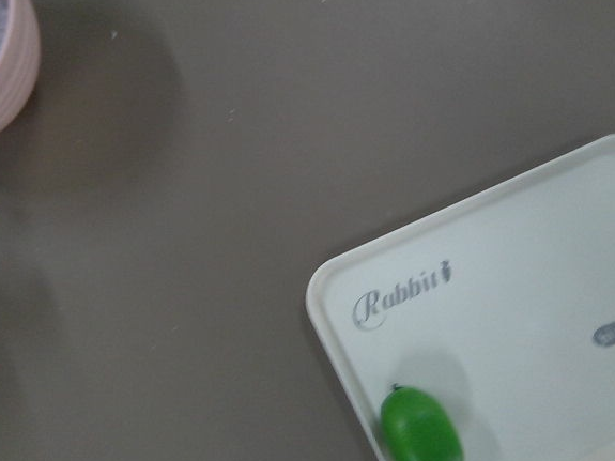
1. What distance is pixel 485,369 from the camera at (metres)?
Its depth is about 0.381 m.
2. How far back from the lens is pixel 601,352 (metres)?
About 0.381 m from the camera.
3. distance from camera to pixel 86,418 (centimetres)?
Depth: 38.2 cm.
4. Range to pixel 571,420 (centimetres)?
37.5 cm.
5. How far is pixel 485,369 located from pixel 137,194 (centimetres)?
Around 30.7 cm, point to point.
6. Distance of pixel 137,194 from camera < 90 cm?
Yes.
